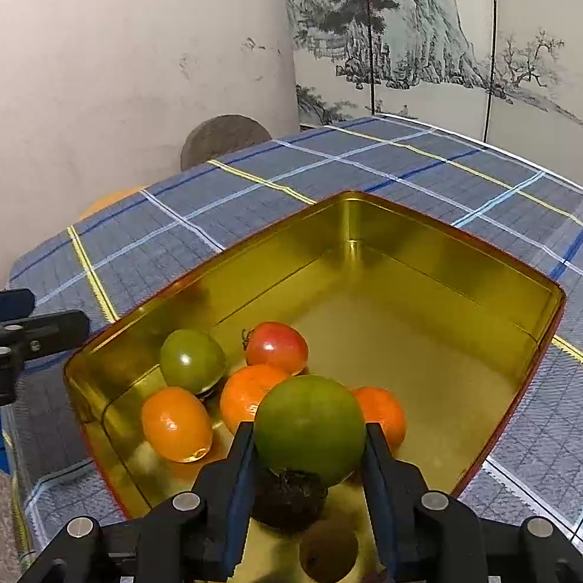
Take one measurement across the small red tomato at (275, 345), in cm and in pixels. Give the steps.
Actual span ≈ 3.5 cm
Endpoints: (244, 339), (307, 353)
Span in pixels = sqrt((307 - 244)^2 + (353 - 339)^2) = 65 px
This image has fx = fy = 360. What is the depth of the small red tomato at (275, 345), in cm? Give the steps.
Depth = focal length * actual span / span in pixels = 360 * 3.5 / 65 = 19.4 cm
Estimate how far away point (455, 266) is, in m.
0.227
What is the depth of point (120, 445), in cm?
18.0
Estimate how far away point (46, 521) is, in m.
0.143
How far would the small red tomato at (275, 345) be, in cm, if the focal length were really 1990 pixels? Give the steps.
Depth = focal length * actual span / span in pixels = 1990 * 3.5 / 65 = 107.2 cm
